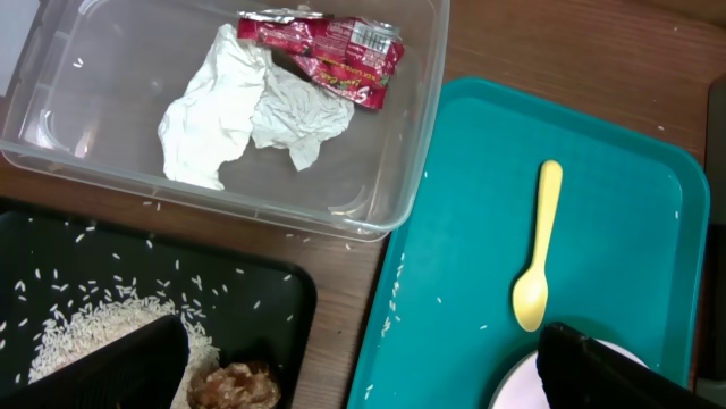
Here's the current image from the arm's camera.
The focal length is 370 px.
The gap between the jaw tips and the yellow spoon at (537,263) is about 28.7 centimetres.
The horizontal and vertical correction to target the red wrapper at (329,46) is 2.9 centimetres to the left and 5.6 centimetres up.
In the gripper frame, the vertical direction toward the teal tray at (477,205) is down.
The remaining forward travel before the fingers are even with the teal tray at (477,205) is 24.0 centimetres.
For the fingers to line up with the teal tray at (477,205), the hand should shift 10.6 centimetres to the right.
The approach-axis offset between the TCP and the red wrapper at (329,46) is 26.7 centimetres.
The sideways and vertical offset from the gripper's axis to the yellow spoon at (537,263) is 15.8 centimetres to the right and 12.1 centimetres down.
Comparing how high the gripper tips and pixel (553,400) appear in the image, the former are higher.
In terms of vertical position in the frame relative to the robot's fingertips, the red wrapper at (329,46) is further up.
